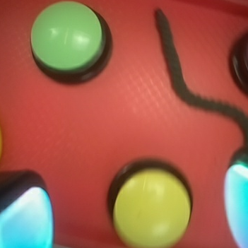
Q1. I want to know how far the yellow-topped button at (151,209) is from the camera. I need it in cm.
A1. 21.0

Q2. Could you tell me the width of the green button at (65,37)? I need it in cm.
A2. 7.1

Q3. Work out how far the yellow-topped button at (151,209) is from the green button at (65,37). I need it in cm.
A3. 18.2

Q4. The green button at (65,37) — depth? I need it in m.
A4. 0.228

